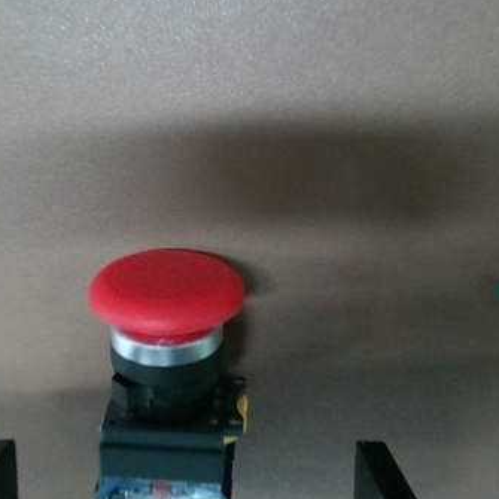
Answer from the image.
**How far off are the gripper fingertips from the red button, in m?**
Estimated at 0.058 meters.

